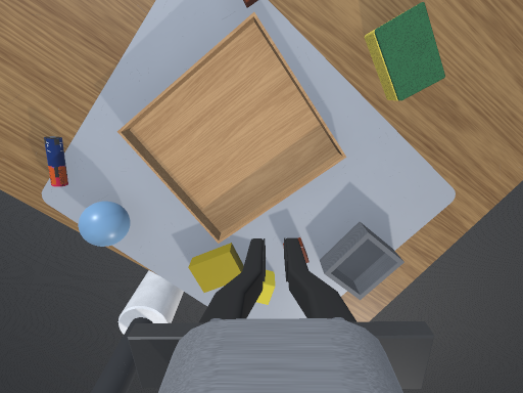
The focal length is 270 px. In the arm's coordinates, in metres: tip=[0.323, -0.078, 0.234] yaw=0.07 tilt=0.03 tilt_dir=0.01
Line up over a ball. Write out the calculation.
Ball: at (104, 223)
Going straight down, the gripper lands at: (266, 149)
Gap right in the picture ≈ -0.227 m
Gap up in the picture ≈ -0.081 m
Picture right, in the arm's axes = (cos(yaw), sin(yaw)) = (cos(0.07), sin(0.07)) = (0.998, 0.070)
Picture up, in the arm's axes = (-sin(yaw), cos(yaw)) = (-0.070, 0.998)
Move = gap right × picture right + gap up × picture up = -0.227 × (0.998, 0.070) + (-0.081) × (-0.070, 0.998) = (-0.221, -0.097) m
Goal = tip + move = (0.323, -0.078) + (-0.221, -0.097) = (0.102, -0.175) m
Length of the move = √((-0.221)² + (-0.097)²) = 0.241 m
Lined up before moving (within 0.02 m)? 0.241 ≥ 0.02, so no
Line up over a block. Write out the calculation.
Block: at (216, 267)
Going straight down, the gripper lands at: (266, 149)
Gap right in the picture ≈ -0.089 m
Gap up in the picture ≈ -0.181 m
Picture right, in the arm's axes = (cos(yaw), sin(yaw)) = (cos(0.07), sin(0.07)) = (0.998, 0.070)
Picture up, in the arm's axes = (-sin(yaw), cos(yaw)) = (-0.070, 0.998)
Move = gap right × picture right + gap up × picture up = -0.089 × (0.998, 0.070) + (-0.181) × (-0.070, 0.998) = (-0.076, -0.187) m
Goal = tip + move = (0.323, -0.078) + (-0.076, -0.187) = (0.247, -0.265) m
Length of the move = √((-0.076)² + (-0.187)²) = 0.202 m
Lined up before moving (within 0.02 m)? 0.202 ≥ 0.02, so no
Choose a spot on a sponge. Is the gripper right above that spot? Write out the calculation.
Sponge: at (406, 53)
Going straight down, the gripper lands at: (266, 149)
Gap right in the picture ≈ 0.167 m
Gap up in the picture ≈ 0.113 m
Picture right, in the arm's axes = (cos(yaw), sin(yaw)) = (cos(0.07), sin(0.07)) = (0.998, 0.070)
Picture up, in the arm's axes = (-sin(yaw), cos(yaw)) = (-0.070, 0.998)
Move = gap right × picture right + gap up × picture up = 0.167 × (0.998, 0.070) + 0.113 × (-0.070, 0.998) = (0.159, 0.124) m
Goal = tip + move = (0.323, -0.078) + (0.159, 0.124) = (0.482, 0.046) m
Length of the move = √(0.159² + 0.124²) = 0.202 m
Lined up (within 0.02 m)? 0.202 ≥ 0.02, so no
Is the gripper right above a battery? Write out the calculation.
Battery: at (56, 161)
Going straight down, the gripper lands at: (266, 149)
Gap right in the picture ≈ -0.298 m
Gap up in the picture ≈ 0.000 m
Picture right, in the arm's axes = (cos(yaw), sin(yaw)) = (cos(0.07), sin(0.07)) = (0.998, 0.070)
Picture up, in the arm's axes = (-sin(yaw), cos(yaw)) = (-0.070, 0.998)
Move = gap right × picture right + gap up × picture up = -0.298 × (0.998, 0.070) + 0.000 × (-0.070, 0.998) = (-0.297, -0.021) m
Goal = tip + move = (0.323, -0.078) + (-0.297, -0.021) = (0.026, -0.099) m
Length of the move = √((-0.297)² + (-0.021)²) = 0.298 m
Lined up (within 0.02 m)? 0.298 ≥ 0.02, so no
